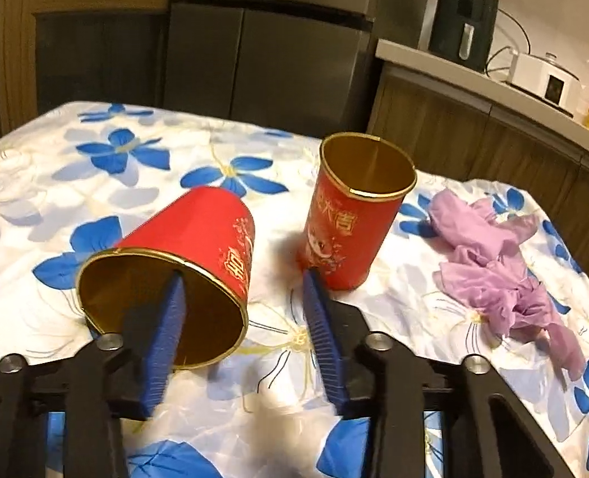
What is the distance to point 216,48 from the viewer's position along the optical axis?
0.912m

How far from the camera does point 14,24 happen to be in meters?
0.554

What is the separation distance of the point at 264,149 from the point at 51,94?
89.9 centimetres

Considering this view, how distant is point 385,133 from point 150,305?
0.931 m

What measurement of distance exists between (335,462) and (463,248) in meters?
0.201

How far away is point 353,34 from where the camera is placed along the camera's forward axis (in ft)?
2.311

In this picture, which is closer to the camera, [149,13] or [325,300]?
[325,300]

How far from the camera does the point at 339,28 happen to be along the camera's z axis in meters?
0.711

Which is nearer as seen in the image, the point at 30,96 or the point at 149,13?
the point at 30,96

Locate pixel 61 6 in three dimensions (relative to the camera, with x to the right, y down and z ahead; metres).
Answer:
(-0.664, -0.668, 0.646)

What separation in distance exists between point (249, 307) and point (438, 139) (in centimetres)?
82.7

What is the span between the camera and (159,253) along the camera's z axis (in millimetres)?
114

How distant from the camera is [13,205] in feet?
0.613

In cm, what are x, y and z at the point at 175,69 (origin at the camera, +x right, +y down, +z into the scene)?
(-40.6, -59.2, 103.8)

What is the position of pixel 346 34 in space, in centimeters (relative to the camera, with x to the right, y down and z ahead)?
(14.2, -48.2, 71.1)

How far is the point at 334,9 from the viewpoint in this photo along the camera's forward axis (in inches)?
27.35

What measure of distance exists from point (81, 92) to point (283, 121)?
69.3cm

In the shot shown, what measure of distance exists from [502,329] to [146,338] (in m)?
0.222

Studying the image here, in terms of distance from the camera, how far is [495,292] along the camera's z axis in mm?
225

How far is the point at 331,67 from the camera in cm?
77.3

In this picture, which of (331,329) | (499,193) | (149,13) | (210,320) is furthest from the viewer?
(149,13)

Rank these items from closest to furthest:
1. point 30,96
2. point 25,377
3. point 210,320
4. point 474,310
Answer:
point 25,377 < point 210,320 < point 474,310 < point 30,96

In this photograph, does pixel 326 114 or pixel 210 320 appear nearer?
pixel 210 320
